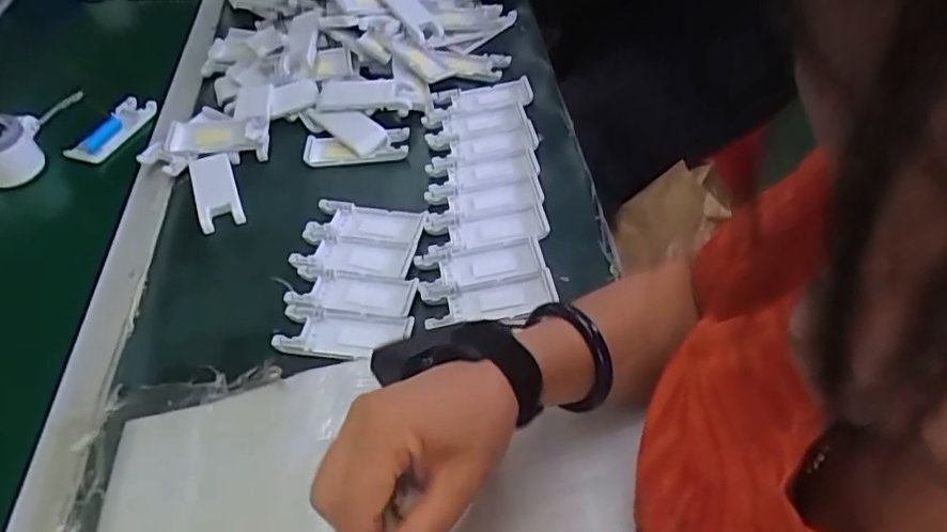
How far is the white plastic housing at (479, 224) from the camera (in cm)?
56.0
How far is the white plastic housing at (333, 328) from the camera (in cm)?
50.0
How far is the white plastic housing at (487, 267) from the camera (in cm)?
53.3
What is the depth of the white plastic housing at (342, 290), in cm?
53.0
